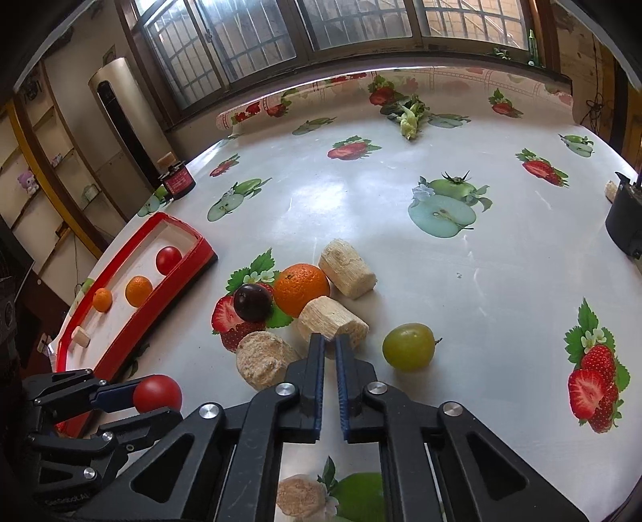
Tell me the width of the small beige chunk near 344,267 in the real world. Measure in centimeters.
2.4 centimeters
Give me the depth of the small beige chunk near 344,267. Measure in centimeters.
15.0 centimeters
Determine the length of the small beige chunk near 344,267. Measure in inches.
1.6 inches
